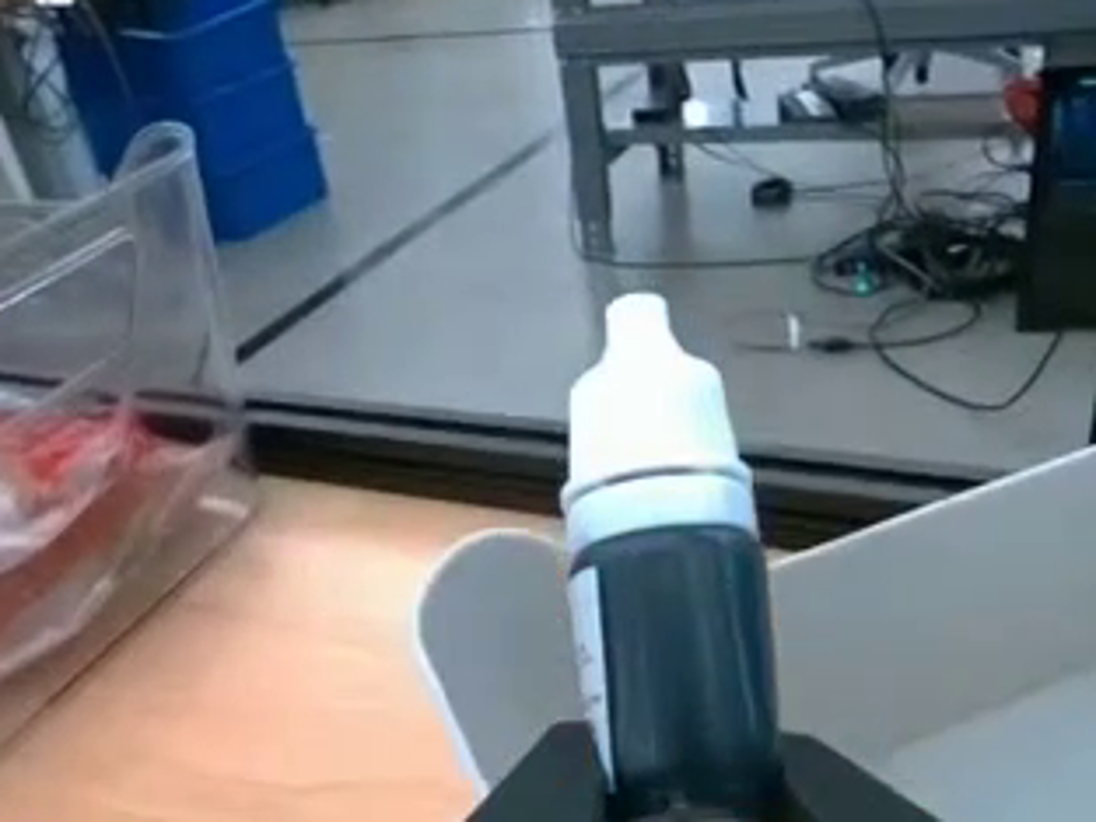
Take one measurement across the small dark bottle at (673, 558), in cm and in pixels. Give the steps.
True size ≈ 1.7 cm
Edge pixels: (572, 567), (760, 552)
Size in pixels = √((760 − 572)² + (567 − 552)²) = 189 px
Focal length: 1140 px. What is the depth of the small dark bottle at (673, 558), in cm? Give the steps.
Depth = focal length × true size / size in pixels = 1140 × 1.7 / 189 = 10.3 cm
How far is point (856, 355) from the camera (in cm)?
216.4
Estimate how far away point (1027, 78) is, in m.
2.131
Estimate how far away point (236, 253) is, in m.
3.046
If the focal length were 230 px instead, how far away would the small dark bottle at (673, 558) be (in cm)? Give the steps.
Depth = focal length × true size / size in pixels = 230 × 1.7 / 189 = 2.1 cm
